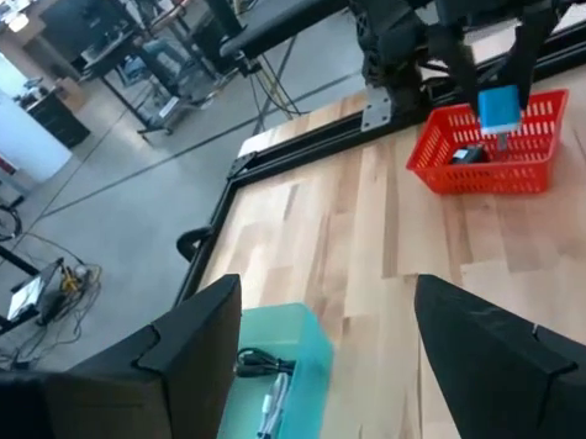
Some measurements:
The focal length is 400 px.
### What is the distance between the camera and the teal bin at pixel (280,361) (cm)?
44.5 cm

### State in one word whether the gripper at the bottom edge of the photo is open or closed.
Open

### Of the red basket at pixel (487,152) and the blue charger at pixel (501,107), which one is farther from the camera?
the red basket

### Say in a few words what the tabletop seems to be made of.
Light-coloured wood

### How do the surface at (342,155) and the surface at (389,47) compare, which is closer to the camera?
the surface at (389,47)

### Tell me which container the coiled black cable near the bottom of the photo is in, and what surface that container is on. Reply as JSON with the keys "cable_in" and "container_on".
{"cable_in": "teal bin", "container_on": "wooden table"}

